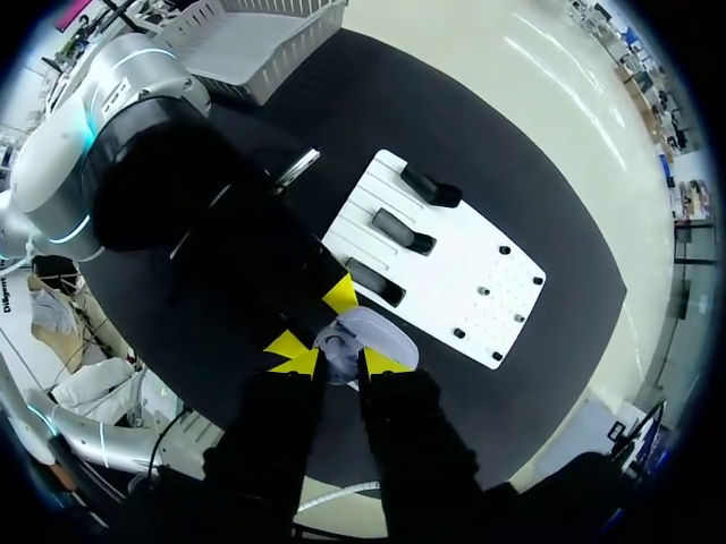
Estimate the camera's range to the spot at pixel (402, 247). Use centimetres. 26 centimetres
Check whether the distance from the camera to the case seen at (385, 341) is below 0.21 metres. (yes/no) yes
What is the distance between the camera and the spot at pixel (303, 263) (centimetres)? 13 centimetres
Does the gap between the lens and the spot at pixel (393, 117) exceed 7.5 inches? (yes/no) yes
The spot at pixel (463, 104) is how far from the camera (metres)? 0.26 metres
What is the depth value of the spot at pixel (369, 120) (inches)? 10 inches
